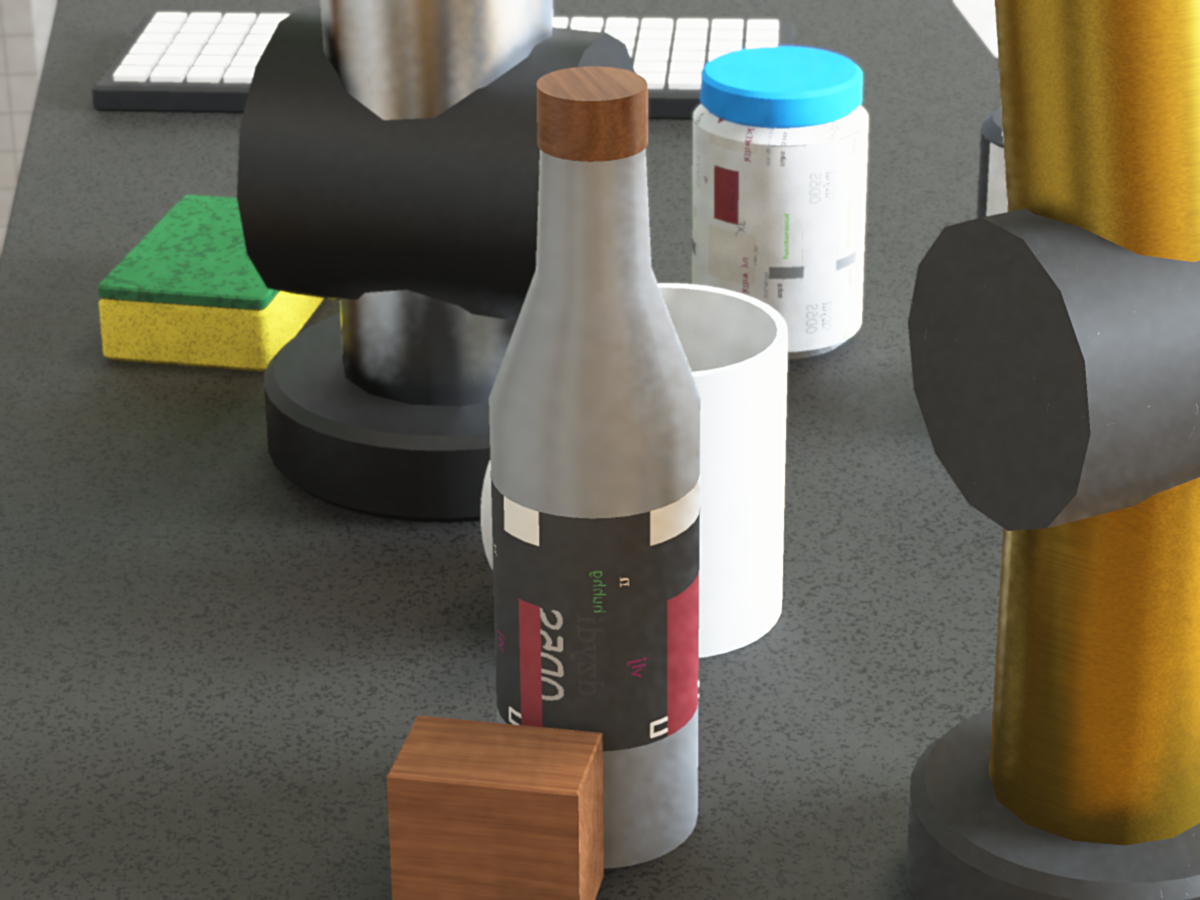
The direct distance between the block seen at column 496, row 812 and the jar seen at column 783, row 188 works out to 42cm.
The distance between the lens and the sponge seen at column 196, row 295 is 118cm.
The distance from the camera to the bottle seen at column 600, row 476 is 80cm.
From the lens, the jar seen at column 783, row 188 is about 116cm away.
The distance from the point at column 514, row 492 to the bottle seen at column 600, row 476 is 3cm.
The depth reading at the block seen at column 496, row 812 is 81cm.
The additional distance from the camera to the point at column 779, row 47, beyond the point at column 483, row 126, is 18cm.
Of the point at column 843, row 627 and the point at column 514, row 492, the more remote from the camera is the point at column 843, row 627.
